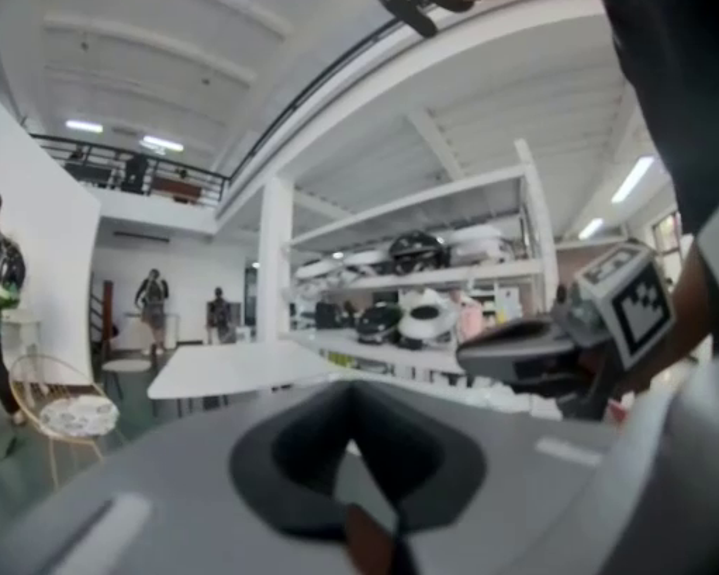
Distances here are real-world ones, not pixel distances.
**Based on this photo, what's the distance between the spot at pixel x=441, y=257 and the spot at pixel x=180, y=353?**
149 centimetres

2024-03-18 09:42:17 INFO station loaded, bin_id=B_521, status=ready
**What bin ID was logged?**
The logged bin ID is B_521.

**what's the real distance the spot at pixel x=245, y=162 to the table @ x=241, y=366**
395 centimetres

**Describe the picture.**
A wide-angle gripper view shows a bright white room with shelves of dark and white items, a white table, a round-framed chair, and an upper level with a railing.

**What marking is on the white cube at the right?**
It has a black-and-white square marker pattern, like a fiducial tag.

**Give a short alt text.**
Gripper view of a white workshop with shelves

